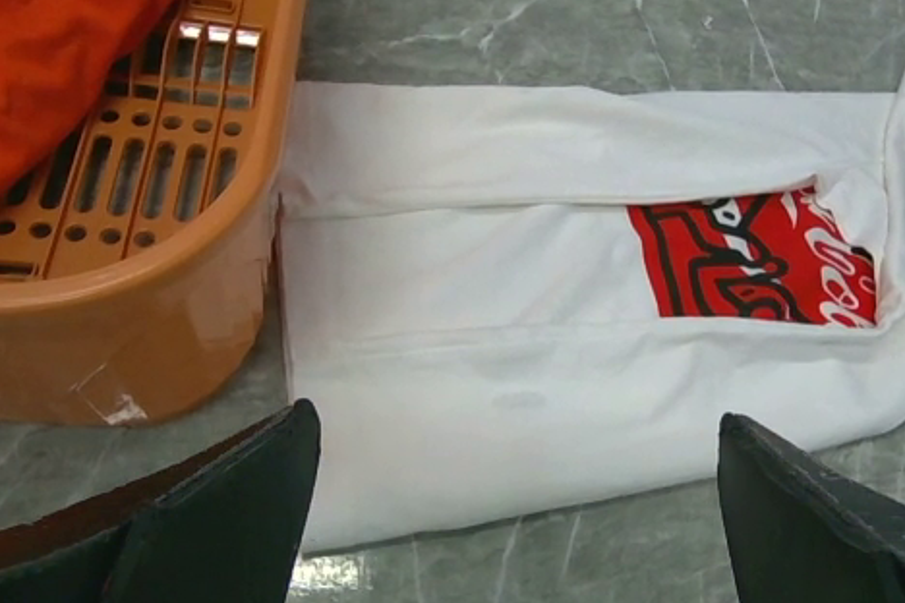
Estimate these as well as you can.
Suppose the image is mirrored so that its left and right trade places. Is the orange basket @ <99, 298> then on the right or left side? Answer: Right
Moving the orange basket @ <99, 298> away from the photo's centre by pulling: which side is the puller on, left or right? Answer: Left
